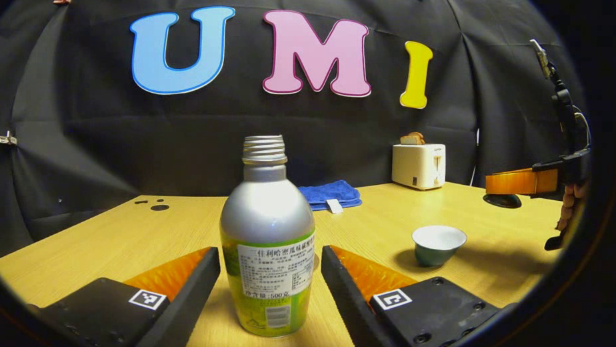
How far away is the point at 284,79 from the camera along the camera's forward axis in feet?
1.761

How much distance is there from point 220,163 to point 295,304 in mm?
542

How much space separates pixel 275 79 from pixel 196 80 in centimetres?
21.9

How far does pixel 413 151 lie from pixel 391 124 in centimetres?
14.1

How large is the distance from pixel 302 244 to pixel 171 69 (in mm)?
584

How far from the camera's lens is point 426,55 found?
677mm

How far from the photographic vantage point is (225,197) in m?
0.620

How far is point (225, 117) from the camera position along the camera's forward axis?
0.533 m

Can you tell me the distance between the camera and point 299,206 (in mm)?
124

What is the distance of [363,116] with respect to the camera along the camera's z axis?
0.681 meters

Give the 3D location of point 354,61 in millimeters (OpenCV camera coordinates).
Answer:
(163, -391, 580)

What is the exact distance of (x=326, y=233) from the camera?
0.393 m

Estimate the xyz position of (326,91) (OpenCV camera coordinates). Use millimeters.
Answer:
(63, -279, 600)

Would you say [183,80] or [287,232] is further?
[183,80]

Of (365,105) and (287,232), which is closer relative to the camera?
(287,232)

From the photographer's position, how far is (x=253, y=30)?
455mm

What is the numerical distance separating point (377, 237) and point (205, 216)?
38.0cm

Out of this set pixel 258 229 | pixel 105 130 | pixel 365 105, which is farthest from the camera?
pixel 365 105

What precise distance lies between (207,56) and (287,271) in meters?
0.584

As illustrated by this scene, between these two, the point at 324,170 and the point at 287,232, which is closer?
the point at 287,232

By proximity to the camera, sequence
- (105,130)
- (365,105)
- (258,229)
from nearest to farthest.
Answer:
(258,229), (105,130), (365,105)

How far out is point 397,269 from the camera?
244mm

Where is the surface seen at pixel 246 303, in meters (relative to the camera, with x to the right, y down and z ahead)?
(-0.036, 0.102, 0.116)
